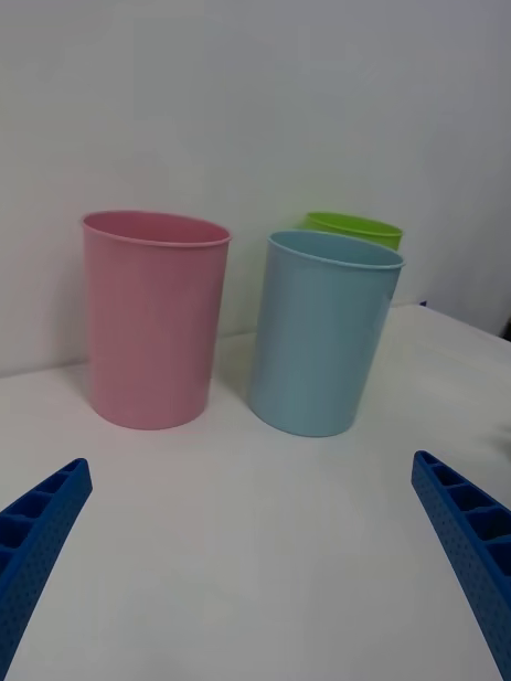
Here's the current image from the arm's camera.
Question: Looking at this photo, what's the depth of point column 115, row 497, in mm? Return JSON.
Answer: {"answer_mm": 384}

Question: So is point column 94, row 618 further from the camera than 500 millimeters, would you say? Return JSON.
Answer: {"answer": false}

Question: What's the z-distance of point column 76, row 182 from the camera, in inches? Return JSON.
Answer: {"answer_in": 19.4}

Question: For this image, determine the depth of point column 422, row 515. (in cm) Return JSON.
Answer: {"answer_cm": 40.8}

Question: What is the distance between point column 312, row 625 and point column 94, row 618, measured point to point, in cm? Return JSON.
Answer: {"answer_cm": 15.1}

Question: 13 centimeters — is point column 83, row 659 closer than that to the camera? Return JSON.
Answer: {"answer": false}

